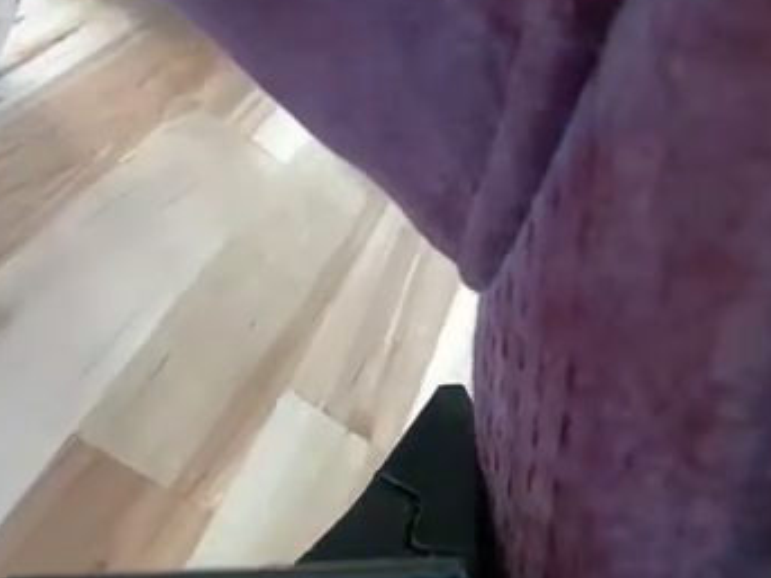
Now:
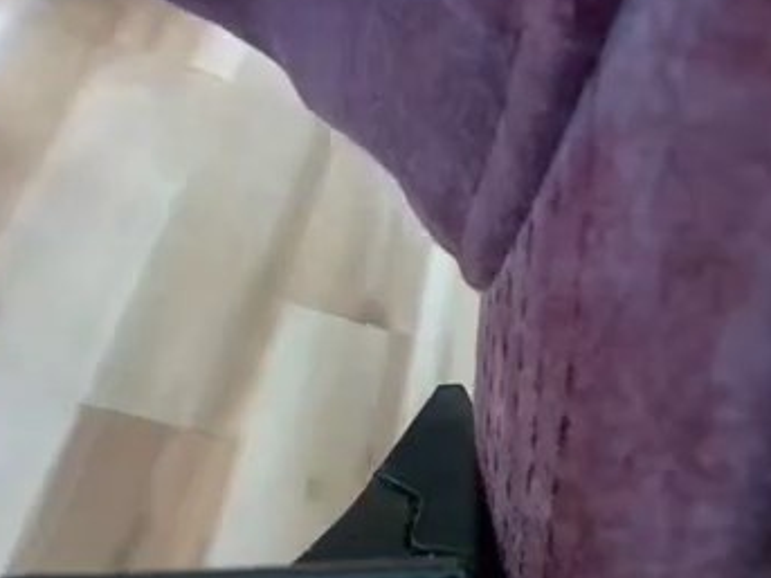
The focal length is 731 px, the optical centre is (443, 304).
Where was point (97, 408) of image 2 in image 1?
[86, 443]
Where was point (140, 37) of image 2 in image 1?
[217, 99]
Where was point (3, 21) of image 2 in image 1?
[98, 41]
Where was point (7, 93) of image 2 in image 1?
[83, 109]
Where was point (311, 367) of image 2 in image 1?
[294, 458]
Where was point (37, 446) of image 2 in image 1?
[17, 465]
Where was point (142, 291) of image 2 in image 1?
[158, 337]
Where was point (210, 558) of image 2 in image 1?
out of view
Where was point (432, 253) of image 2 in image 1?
[425, 379]
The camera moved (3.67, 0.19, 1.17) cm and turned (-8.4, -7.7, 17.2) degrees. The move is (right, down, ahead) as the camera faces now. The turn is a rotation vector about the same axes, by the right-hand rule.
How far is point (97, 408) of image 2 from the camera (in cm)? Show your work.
In image 1: (86, 443)
Lens distortion: small
Without the rotation = (86, 443) rotated by (8.4, 7.7, -17.2) degrees = (243, 409)
Shift in x = 243 − 97 = 146 px
Pixels from centre = 243 − 443 = -200 px
Depth = (focal length × move right − pixels from centre × move ahead) / shift = (731 × 3.67 − (-200) × 1.17) / 146 = (2682.77 − (-234)) / 146 = 2916.77 / 146 = 20.0 cm
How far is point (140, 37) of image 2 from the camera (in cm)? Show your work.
In image 1: (217, 99)
Lens distortion: small
Without the rotation = (217, 99) rotated by (8.4, 7.7, -17.2) degrees = (246, 53)
Shift in x = 246 − 140 = 106 px
Pixels from centre = 246 − 443 = -197 px
Depth = (focal length × move right − pixels from centre × move ahead) / shift = (731 × 3.67 − (-197) × 1.17) / 106 = (2682.77 − (-230.49)) / 106 = 2913.26 / 106 = 27.5 cm
